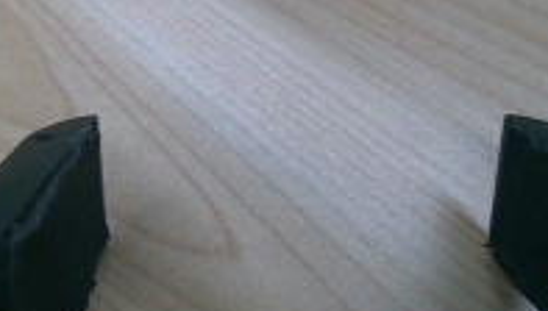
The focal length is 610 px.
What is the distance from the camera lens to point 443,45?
0.128 metres

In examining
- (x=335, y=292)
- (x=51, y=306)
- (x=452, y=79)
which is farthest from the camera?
(x=452, y=79)

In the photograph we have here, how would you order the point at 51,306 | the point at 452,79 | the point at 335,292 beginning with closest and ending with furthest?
the point at 51,306, the point at 335,292, the point at 452,79

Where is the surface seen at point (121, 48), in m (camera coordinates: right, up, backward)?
(-0.032, 0.022, -0.122)

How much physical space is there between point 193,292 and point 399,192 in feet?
0.134

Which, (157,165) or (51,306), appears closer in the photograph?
(51,306)

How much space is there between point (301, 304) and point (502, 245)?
1.32 inches

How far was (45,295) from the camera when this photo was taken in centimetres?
6.6

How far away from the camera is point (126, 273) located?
102mm

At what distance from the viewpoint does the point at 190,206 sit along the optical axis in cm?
10.8

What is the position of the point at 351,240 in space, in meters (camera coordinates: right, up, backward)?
(0.013, -0.015, -0.108)

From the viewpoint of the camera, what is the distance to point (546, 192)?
0.076 m

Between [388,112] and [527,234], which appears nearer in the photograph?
[527,234]

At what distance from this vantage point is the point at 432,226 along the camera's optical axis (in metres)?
0.110

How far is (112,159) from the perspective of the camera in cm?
11.2

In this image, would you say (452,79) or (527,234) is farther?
(452,79)

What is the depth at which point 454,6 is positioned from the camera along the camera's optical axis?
13.3 cm

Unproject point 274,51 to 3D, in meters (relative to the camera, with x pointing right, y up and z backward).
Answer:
(0.000, 0.022, -0.124)

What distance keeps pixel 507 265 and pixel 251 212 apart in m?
0.043

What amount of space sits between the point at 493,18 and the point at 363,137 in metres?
0.044

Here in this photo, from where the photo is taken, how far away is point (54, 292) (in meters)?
0.069

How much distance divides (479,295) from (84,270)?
65 mm

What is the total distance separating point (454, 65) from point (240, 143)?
0.048m
